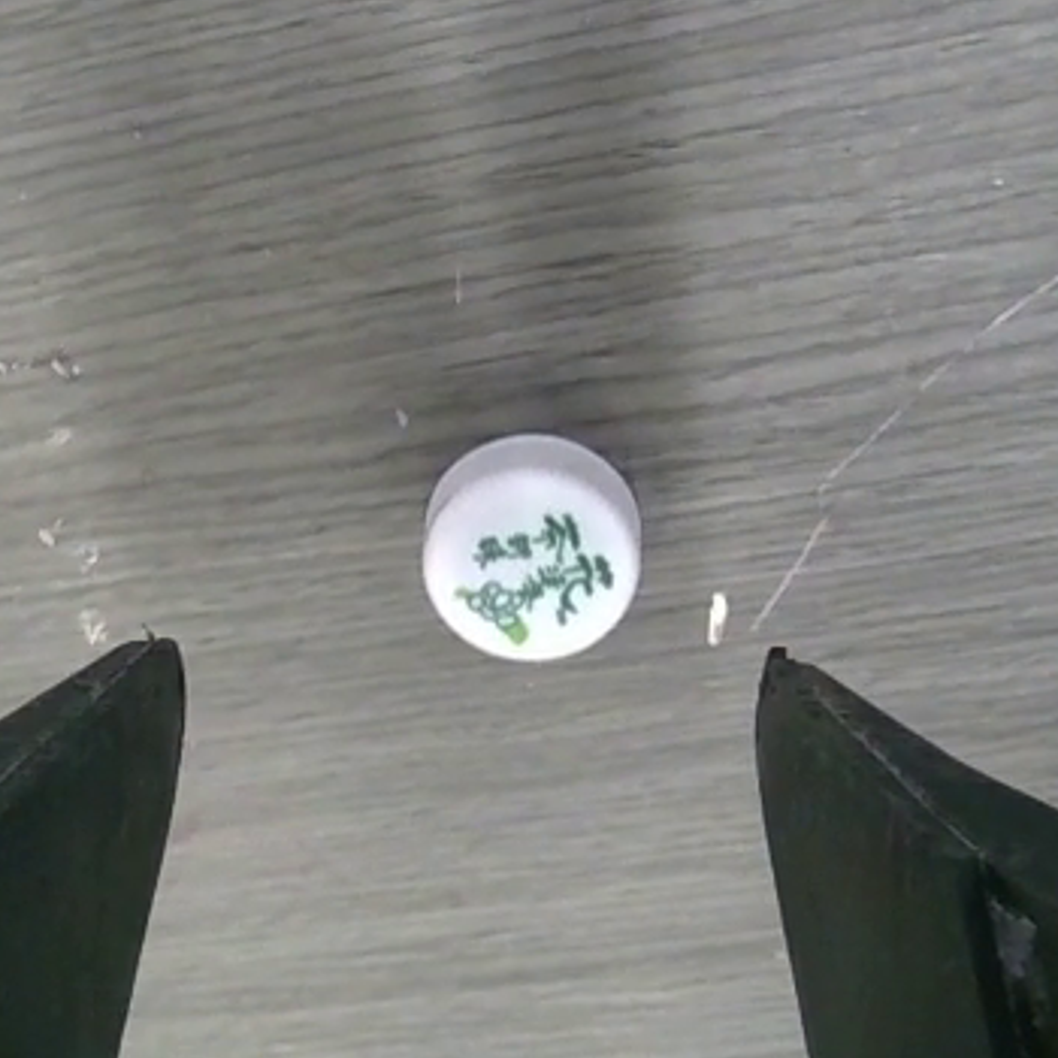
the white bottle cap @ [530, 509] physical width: 2.8 centimeters
